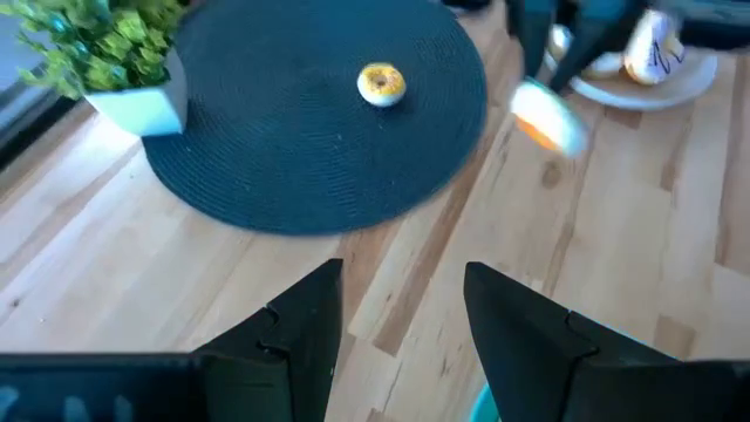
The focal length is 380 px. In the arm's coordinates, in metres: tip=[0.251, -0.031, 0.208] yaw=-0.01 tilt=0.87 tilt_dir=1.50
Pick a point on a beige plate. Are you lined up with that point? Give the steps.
Beige plate: pixel (615, 92)
Going straight down, the gripper lands at: (372, 374)
Offset right in the picture ≈ 0.263 m
Offset up in the picture ≈ 0.286 m
Picture right, in the arm's axes = (cos(yaw), sin(yaw)) = (cos(-0.01), sin(-0.01)) = (1.000, -0.010)
Picture up, in the arm's axes = (-sin(yaw), cos(yaw)) = (0.010, 1.000)
Move = offset right · picture right + offset up · picture up = 0.263 · (1.000, -0.010) + 0.286 · (0.010, 1.000) = (0.266, 0.283) m
Goal = tip + move = (0.251, -0.031) + (0.266, 0.283) = (0.517, 0.252) m
Distance to move = √(0.266² + 0.283²) = 0.388 m
Lined up (within 0.02 m)? 0.388 ≥ 0.02, so no
